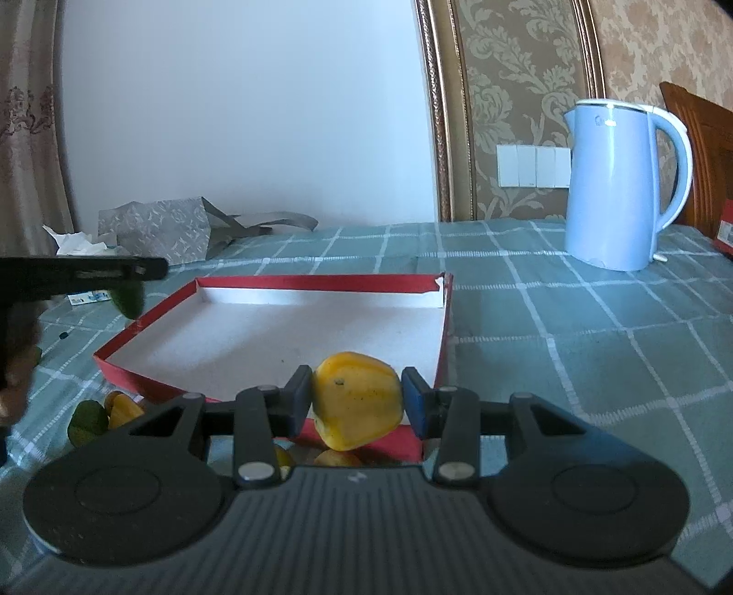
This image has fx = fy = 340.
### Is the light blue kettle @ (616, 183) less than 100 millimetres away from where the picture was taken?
No

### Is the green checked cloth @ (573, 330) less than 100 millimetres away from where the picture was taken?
No

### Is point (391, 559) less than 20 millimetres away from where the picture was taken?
No

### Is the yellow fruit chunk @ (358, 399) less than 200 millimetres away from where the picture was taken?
Yes

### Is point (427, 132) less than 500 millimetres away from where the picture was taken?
No

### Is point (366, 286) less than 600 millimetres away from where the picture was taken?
Yes

